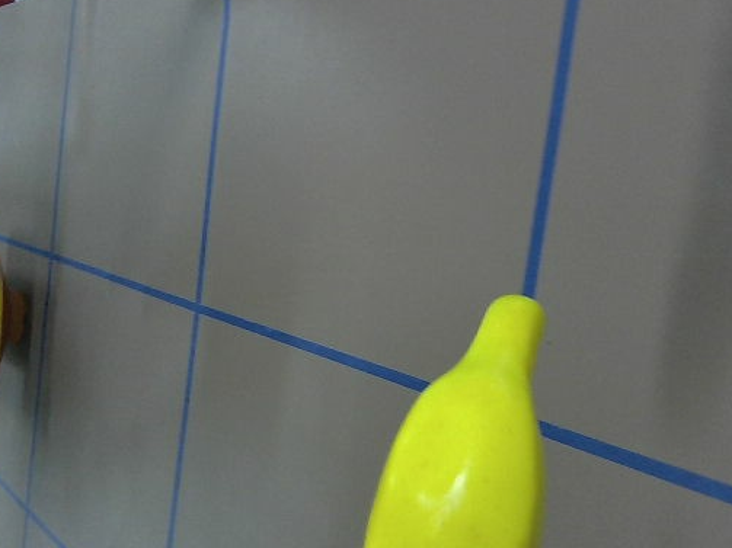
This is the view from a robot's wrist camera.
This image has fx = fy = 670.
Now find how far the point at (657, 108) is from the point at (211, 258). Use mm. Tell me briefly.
That's roughly 466 millimetres.
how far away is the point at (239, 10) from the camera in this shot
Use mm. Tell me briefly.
It's about 690 millimetres away.
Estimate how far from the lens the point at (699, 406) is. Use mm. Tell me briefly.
The depth is 376 millimetres.
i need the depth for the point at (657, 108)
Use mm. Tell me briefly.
The camera is 398 millimetres from the point at (657, 108).
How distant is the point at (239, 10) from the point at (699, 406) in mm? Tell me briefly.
It's about 564 millimetres.
